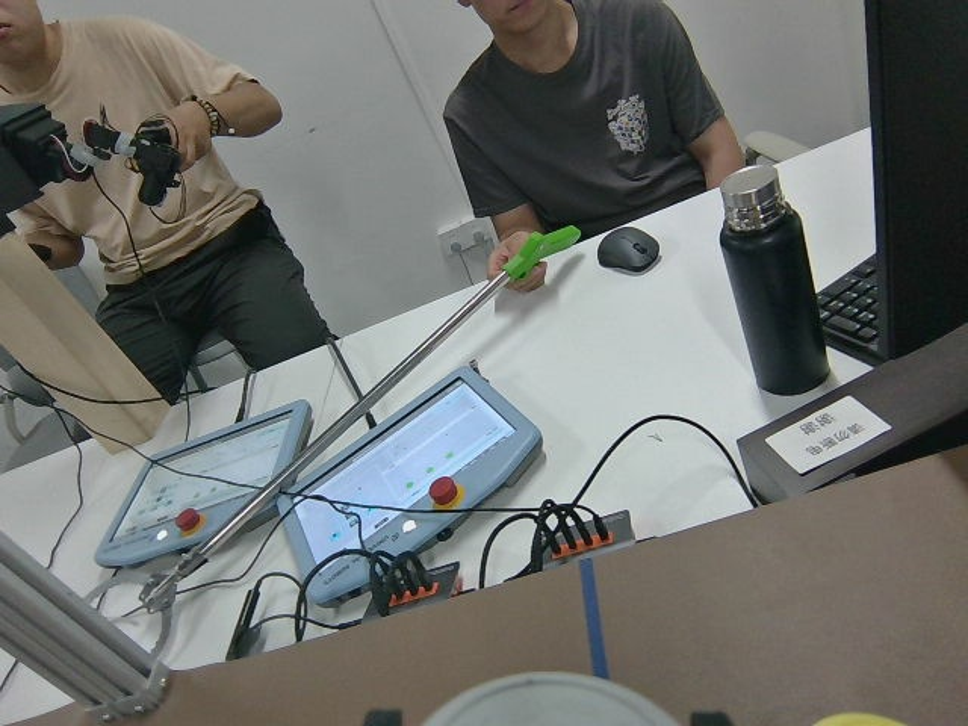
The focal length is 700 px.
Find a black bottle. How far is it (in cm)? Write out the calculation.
Position in the image: (772, 288)
Edges: (743, 167), (803, 393)
Size in pixels = √((803 − 743)² + (393 − 167)²) = 234 px
Actual size ≈ 22.8 cm
Depth = focal length × actual size ÷ size in pixels = 700 × 22.8 ÷ 234 = 68.2 cm
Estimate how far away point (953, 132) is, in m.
0.403
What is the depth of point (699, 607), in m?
0.449
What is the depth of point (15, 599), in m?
0.506
